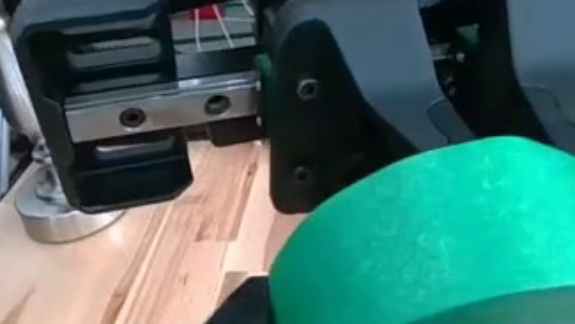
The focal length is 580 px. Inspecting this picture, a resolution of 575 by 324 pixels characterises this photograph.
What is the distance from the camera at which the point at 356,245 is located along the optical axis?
0.268ft

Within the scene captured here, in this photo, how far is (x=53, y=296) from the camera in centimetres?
53.1

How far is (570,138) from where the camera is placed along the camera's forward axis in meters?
0.115

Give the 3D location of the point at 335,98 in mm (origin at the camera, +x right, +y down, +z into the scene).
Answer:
(10, -14, 128)

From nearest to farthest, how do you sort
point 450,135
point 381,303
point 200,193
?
point 381,303
point 450,135
point 200,193

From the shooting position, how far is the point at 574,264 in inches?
2.91

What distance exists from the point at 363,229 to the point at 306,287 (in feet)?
0.041

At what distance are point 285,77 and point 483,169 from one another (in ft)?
0.180

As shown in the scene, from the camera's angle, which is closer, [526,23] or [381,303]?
[381,303]

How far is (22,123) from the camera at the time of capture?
1.826ft

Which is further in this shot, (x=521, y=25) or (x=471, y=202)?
(x=521, y=25)

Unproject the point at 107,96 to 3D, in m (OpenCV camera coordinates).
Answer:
(-0.043, -0.015, 0.136)

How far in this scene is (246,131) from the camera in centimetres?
15.0

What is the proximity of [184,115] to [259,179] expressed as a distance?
0.506 m

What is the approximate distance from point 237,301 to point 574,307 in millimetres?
48

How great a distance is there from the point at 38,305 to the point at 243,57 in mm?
470

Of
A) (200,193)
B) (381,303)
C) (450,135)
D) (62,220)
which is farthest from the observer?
(200,193)

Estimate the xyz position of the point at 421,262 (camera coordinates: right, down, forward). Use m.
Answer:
(0.018, 0.013, 0.075)

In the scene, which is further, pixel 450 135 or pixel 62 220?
pixel 62 220

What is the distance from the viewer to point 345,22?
0.119 m

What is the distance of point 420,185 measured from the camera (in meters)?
0.082

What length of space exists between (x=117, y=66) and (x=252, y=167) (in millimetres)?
536

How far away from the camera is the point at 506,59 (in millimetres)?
130
